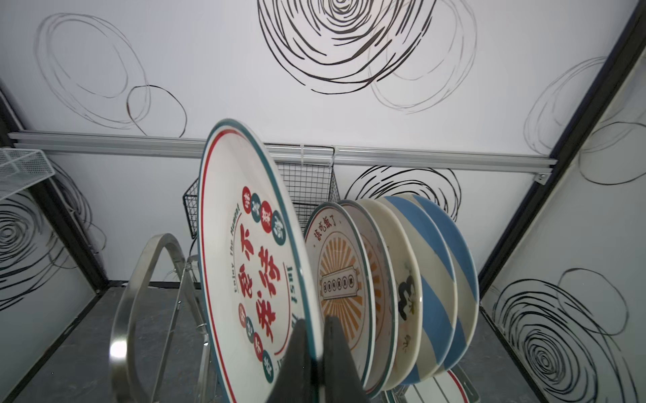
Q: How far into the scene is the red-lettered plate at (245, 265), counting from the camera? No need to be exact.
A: 7 inches
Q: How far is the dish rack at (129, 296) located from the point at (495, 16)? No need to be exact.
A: 26 inches
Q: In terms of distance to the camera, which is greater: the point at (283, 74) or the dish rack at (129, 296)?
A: the point at (283, 74)
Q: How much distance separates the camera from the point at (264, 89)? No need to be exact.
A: 18 inches
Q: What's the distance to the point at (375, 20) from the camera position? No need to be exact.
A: 16 inches
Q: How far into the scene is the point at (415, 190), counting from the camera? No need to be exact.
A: 23 inches
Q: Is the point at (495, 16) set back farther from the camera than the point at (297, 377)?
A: yes
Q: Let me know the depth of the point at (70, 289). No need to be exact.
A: 24 inches
